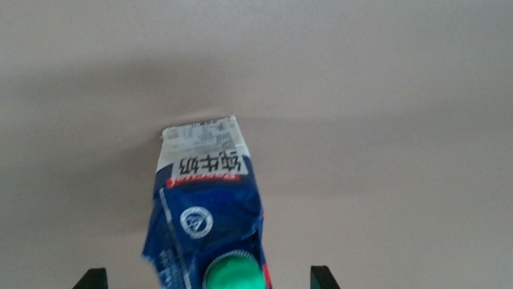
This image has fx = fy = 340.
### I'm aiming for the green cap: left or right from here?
right

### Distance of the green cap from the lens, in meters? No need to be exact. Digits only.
0.18

